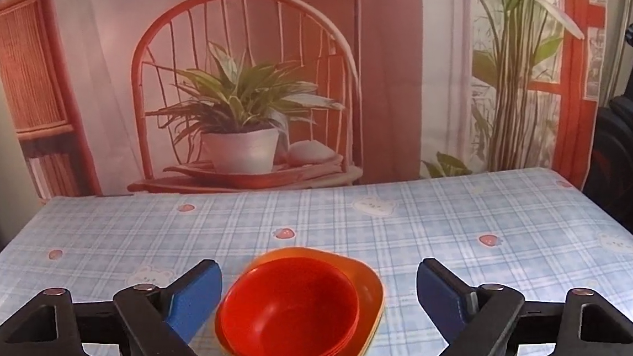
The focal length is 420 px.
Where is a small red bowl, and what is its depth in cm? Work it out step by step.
Position in the image: (287, 314)
Endpoints: (221, 330), (358, 297)
Size in pixels = sqrt((358 - 221)**2 + (330 - 297)**2) = 141 px
Physical size ~ 12.1 cm
Distance from the camera = focal length * physical size / size in pixels = 420 * 12.1 / 141 = 36.0 cm
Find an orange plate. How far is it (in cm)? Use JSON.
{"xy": [373, 302], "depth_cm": 37.4}
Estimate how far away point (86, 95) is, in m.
0.691
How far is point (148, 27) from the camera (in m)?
0.640
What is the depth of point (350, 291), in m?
0.352
